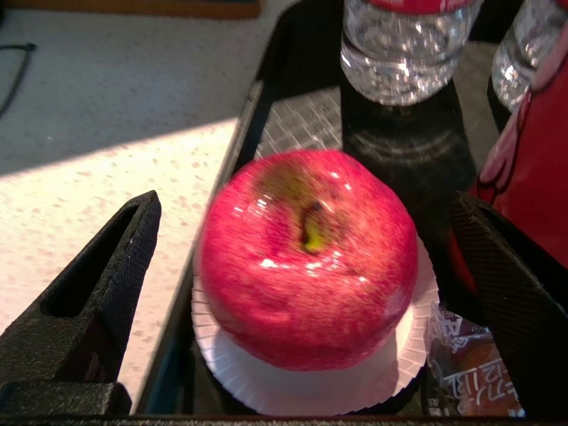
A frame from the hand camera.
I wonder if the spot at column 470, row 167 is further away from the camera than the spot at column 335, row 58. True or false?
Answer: false
